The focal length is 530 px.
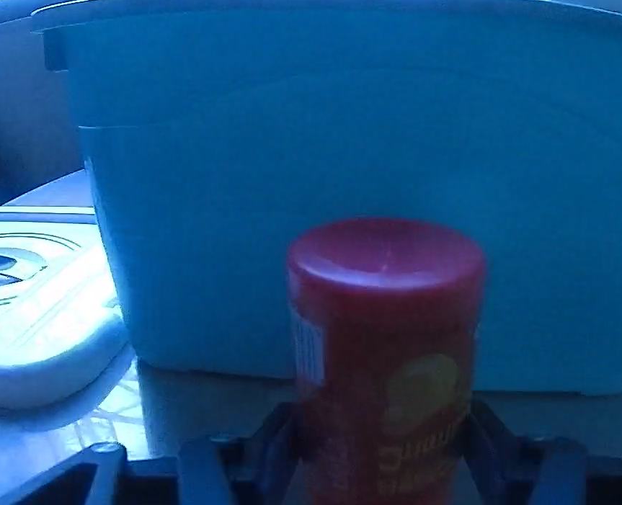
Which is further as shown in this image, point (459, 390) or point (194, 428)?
point (194, 428)

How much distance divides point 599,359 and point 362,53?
0.551ft

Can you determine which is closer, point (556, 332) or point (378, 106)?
point (378, 106)

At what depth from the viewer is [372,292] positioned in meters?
0.096

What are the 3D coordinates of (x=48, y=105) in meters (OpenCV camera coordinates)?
(-0.493, -0.274, 0.891)

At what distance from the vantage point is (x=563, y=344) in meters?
0.213

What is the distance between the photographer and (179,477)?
0.083 m

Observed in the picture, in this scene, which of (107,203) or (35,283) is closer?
(107,203)

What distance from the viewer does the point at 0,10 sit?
3.109ft

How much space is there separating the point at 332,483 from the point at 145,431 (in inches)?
5.15

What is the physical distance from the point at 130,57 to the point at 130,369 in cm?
15.3

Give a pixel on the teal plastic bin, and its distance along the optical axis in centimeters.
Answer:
(390, 177), 18.9 centimeters

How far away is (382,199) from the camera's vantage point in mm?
194

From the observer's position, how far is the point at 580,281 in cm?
19.7

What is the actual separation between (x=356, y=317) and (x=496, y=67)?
11.0 cm

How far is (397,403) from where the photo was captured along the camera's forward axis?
0.102 metres

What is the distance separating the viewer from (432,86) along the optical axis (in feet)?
0.556

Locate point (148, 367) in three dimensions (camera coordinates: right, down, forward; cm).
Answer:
(-8.3, 5.7, 26.1)

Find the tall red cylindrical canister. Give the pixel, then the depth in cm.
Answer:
[385,378], 10.0 cm
